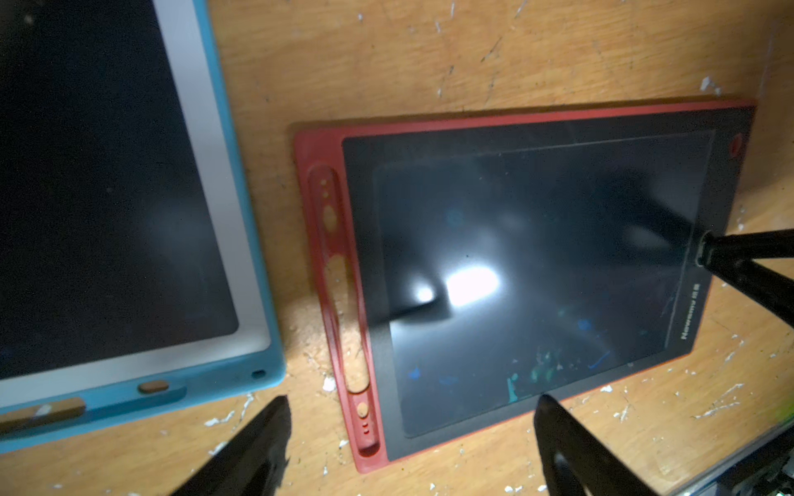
left or right from the jaws to the blue-framed tablet at (136, 300)	Left.
Up/down (gripper camera) from the gripper axis to the blue-framed tablet at (136, 300)	Up.
axial distance tip to the blue-framed tablet at (136, 300)	0.010 m.
